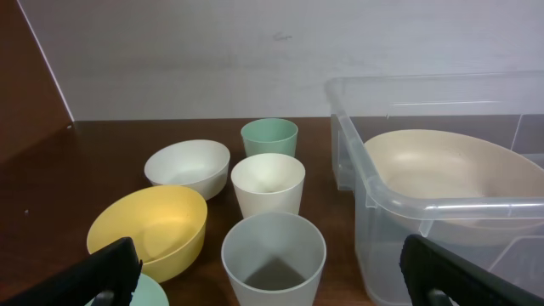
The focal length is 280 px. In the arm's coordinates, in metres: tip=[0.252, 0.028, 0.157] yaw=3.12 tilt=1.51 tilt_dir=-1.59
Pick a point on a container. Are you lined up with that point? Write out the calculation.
Container: pixel (484, 106)
Where the gripper would land, going straight down: below the image
Offset right in the image ~ 0.303 m
Offset up in the image ~ 0.311 m
Image right, in the arm's axes = (cos(yaw), sin(yaw)) = (cos(3.12), sin(3.12)) = (-1.000, 0.022)
Image up, in the arm's axes = (-sin(yaw), cos(yaw)) = (-0.022, -1.000)
Move = offset right * image right + offset up * image up = 0.303 * (-1.000, 0.022) + 0.311 * (-0.022, -1.000) = (-0.310, -0.304) m
Target = tip + move = (0.252, 0.028) + (-0.310, -0.304) = (-0.058, -0.276) m
Distance to move = sqrt((-0.310)**2 + (-0.304)**2) = 0.434 m
Lined up (within 0.02 m)? 0.434 >= 0.02, so no
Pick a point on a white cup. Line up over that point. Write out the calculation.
White cup: pixel (267, 175)
Where the gripper would land, going straight down: below the image
Offset right in the image ~ -0.011 m
Offset up in the image ~ 0.209 m
Image right, in the arm's axes = (cos(yaw), sin(yaw)) = (cos(3.12), sin(3.12)) = (-1.000, 0.022)
Image up, in the arm's axes = (-sin(yaw), cos(yaw)) = (-0.022, -1.000)
Move = offset right * image right + offset up * image up = -0.011 * (-1.000, 0.022) + 0.209 * (-0.022, -1.000) = (0.006, -0.209) m
Target = tip + move = (0.252, 0.028) + (0.006, -0.209) = (0.258, -0.181) m
Distance to move = sqrt(0.006**2 + (-0.209)**2) = 0.209 m
Lined up to begin with (within 0.02 m)? 0.209 >= 0.02, so no
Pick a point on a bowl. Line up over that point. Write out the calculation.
Bowl: pixel (157, 216)
Where the gripper would land, going straight down: below the image
Offset right in the image ~ -0.150 m
Offset up in the image ~ 0.193 m
Image right, in the arm's axes = (cos(yaw), sin(yaw)) = (cos(3.12), sin(3.12)) = (-1.000, 0.022)
Image up, in the arm's axes = (-sin(yaw), cos(yaw)) = (-0.022, -1.000)
Move = offset right * image right + offset up * image up = -0.150 * (-1.000, 0.022) + 0.193 * (-0.022, -1.000) = (0.146, -0.196) m
Target = tip + move = (0.252, 0.028) + (0.146, -0.196) = (0.398, -0.168) m
Distance to move = sqrt(0.146**2 + (-0.196)**2) = 0.244 m
Lined up to begin with (within 0.02 m)? 0.244 >= 0.02, so no
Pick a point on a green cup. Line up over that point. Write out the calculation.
Green cup: pixel (269, 134)
Where the gripper would land, going straight down: below the image
Offset right in the image ~ -0.010 m
Offset up in the image ~ 0.305 m
Image right, in the arm's axes = (cos(yaw), sin(yaw)) = (cos(3.12), sin(3.12)) = (-1.000, 0.022)
Image up, in the arm's axes = (-sin(yaw), cos(yaw)) = (-0.022, -1.000)
Move = offset right * image right + offset up * image up = -0.010 * (-1.000, 0.022) + 0.305 * (-0.022, -1.000) = (0.003, -0.305) m
Target = tip + move = (0.252, 0.028) + (0.003, -0.305) = (0.255, -0.277) m
Distance to move = sqrt(0.003**2 + (-0.305)**2) = 0.305 m
Lined up to begin with (within 0.02 m)? 0.305 >= 0.02, so no
